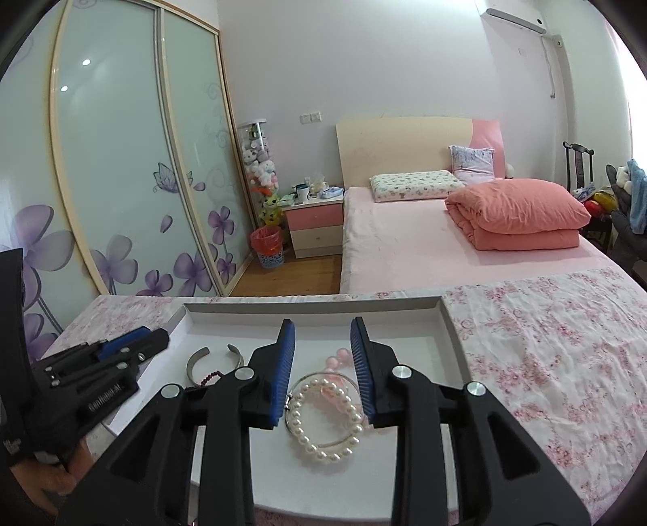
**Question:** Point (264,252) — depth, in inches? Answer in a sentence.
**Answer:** The depth of point (264,252) is 75.5 in.

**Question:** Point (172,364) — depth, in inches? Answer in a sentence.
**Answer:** The depth of point (172,364) is 9.7 in.

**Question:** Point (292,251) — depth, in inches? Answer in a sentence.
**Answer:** The depth of point (292,251) is 84.4 in.

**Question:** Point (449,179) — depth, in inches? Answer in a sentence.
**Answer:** The depth of point (449,179) is 61.8 in.

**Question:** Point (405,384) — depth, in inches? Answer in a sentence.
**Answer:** The depth of point (405,384) is 2.7 in.

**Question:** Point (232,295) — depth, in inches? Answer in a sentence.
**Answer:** The depth of point (232,295) is 68.3 in.

